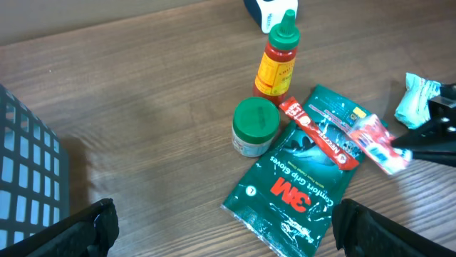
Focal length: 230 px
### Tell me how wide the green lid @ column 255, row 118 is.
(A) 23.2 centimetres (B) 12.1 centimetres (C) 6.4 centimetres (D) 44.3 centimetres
C

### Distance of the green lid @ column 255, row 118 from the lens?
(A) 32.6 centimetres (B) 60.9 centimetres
A

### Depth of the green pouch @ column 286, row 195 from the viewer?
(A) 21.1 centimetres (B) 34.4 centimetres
B

